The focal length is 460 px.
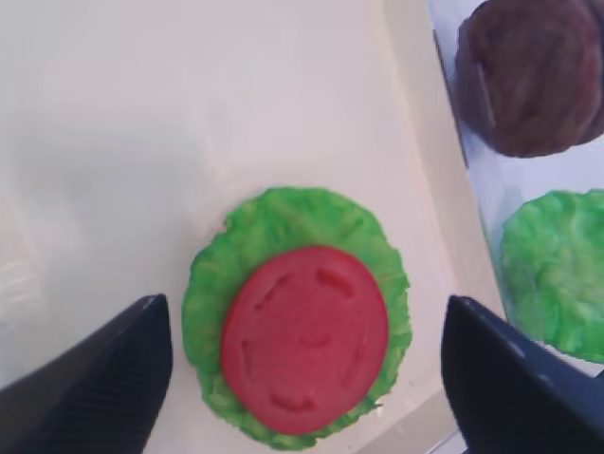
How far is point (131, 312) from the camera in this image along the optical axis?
10.3 centimetres

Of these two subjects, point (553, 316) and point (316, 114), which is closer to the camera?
point (316, 114)

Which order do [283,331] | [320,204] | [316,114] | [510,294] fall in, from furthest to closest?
1. [510,294]
2. [316,114]
3. [320,204]
4. [283,331]

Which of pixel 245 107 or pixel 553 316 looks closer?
pixel 245 107

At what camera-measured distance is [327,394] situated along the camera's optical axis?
0.668ft

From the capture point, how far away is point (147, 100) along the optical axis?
20.8 cm

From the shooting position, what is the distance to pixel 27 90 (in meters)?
0.187

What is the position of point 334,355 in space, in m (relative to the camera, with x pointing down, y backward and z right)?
(0.056, -0.205, 0.014)

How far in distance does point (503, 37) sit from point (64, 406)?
10.41 inches

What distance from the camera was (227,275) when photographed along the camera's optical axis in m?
0.206

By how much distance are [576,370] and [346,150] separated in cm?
18.8

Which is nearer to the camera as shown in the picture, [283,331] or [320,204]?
[283,331]

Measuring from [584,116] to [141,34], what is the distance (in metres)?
0.216

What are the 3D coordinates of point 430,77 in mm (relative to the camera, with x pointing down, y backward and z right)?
(-86, -266, 75)

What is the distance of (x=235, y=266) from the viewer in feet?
0.681

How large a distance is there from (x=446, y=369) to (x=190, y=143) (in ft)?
0.498

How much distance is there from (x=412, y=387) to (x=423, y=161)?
0.135m

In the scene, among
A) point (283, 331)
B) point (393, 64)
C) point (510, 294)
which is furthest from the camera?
point (510, 294)

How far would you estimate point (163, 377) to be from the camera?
113mm

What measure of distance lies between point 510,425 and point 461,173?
0.206 m

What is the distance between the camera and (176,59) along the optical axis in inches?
8.39

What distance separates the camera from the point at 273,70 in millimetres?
235

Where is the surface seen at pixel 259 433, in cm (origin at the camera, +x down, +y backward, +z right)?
(9.1, -21.2, -1.9)
